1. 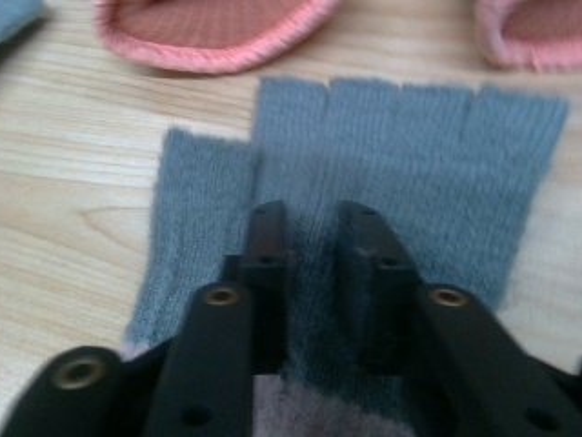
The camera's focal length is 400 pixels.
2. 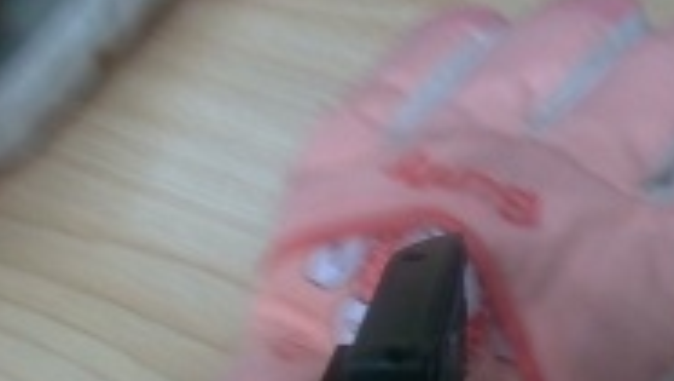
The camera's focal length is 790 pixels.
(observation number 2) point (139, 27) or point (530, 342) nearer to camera Point (530, 342).
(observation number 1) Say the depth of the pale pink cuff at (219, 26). 0.150 meters.
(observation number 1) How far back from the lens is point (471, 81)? 0.146 meters.
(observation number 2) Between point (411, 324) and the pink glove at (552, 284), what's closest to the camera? Point (411, 324).
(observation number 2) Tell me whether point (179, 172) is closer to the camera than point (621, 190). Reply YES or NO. NO.
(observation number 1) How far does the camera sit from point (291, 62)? 0.154 meters.
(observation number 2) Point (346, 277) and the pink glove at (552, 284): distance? 0.037 meters.
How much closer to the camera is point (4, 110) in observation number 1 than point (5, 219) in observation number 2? 0.056 meters.
